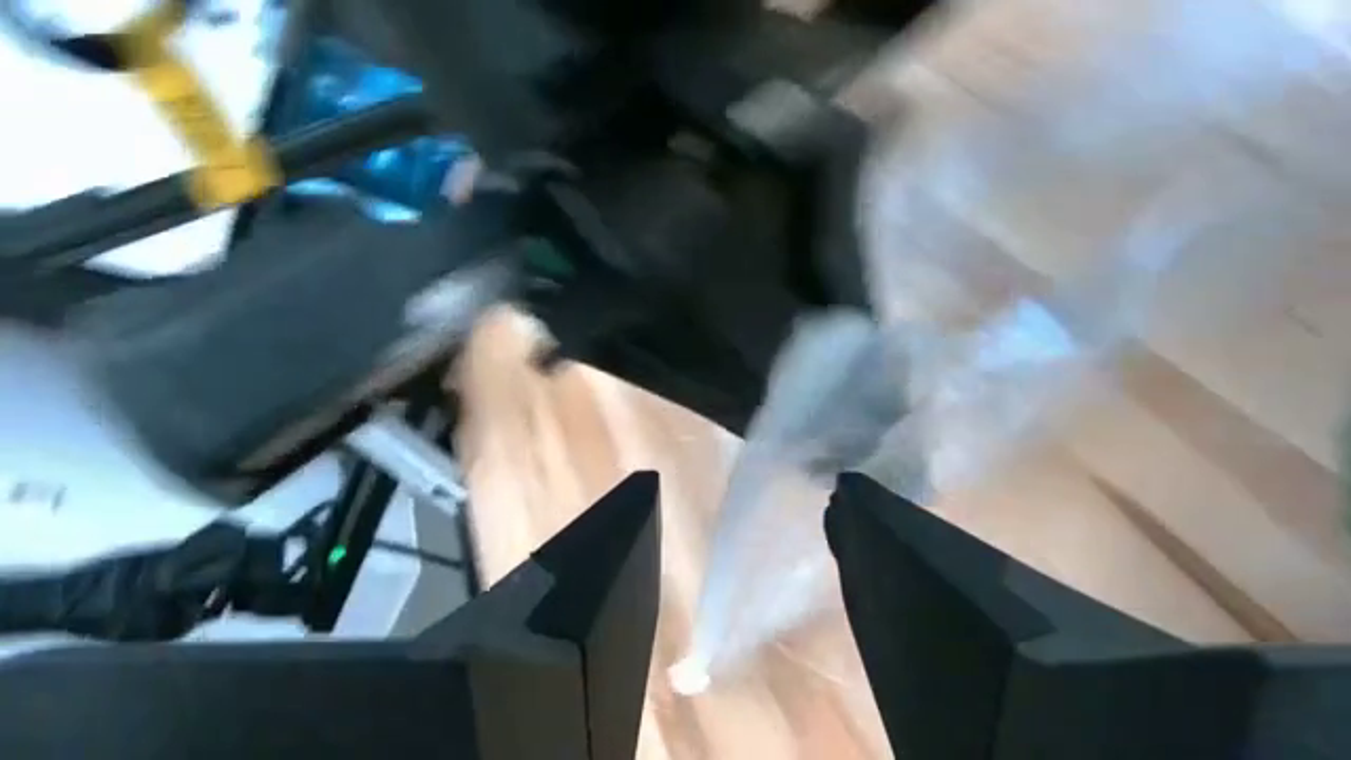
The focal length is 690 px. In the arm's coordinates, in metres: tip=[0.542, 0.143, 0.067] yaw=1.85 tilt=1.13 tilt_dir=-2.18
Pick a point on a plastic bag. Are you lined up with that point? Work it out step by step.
Plastic bag: pixel (1109, 172)
Going straight down, the gripper lands at: (753, 498)
Gap right in the image ~ 0.042 m
Gap up in the image ~ 0.074 m
Image right, in the arm's axes = (cos(yaw), sin(yaw)) = (cos(1.85), sin(1.85)) = (-0.276, 0.961)
Image up, in the arm's axes = (-sin(yaw), cos(yaw)) = (-0.961, -0.276)
Move = gap right * image right + gap up * image up = 0.042 * (-0.276, 0.961) + 0.074 * (-0.961, -0.276) = (-0.083, 0.020) m
New position = tip + move = (0.542, 0.143) + (-0.083, 0.020) = (0.459, 0.163) m
Distance to move = sqrt((-0.083)**2 + 0.020**2) = 0.085 m
Lined up (within 0.02 m)? 0.085 >= 0.02, so no
